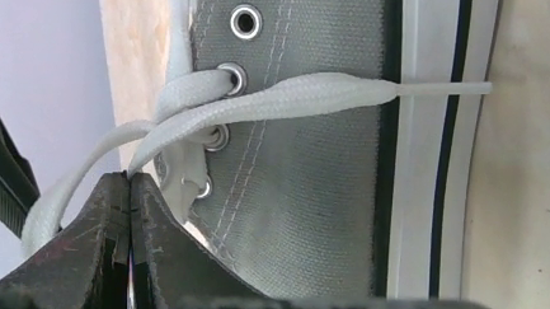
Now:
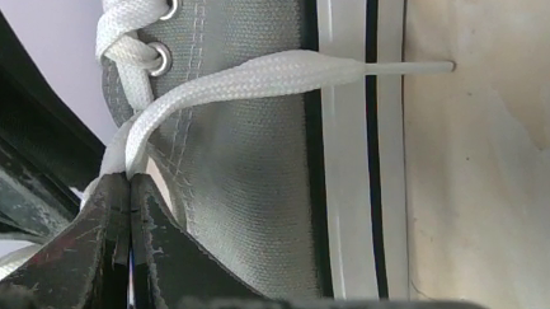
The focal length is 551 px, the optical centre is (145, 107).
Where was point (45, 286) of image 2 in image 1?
on the gripper
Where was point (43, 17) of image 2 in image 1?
[40, 27]
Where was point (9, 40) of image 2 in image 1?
moved
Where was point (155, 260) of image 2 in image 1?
on the gripper
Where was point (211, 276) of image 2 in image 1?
on the gripper
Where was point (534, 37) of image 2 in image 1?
out of view
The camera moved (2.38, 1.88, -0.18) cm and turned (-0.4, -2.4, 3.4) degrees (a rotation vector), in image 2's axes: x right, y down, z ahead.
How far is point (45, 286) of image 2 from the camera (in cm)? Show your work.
In image 1: it moves with the camera, so can't triangulate
Depth by eye ≈ 7.5 cm
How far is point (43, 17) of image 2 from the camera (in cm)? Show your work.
In image 1: (40, 27)
Lens distortion: small
Without the rotation = (40, 27) rotated by (0.4, 2.4, -3.4) degrees = (59, 29)
Parallax in x = 59 - 43 = 16 px
Pixels from centre = 59 - 145 = -86 px
Depth = (focal length * move right - pixels from centre * move ahead) / parallax = (551 * 2.38 - (-86) * (-0.18)) / 16 = (1311.38 - 15.48) / 16 = 1295.9 / 16 = 81.0 cm
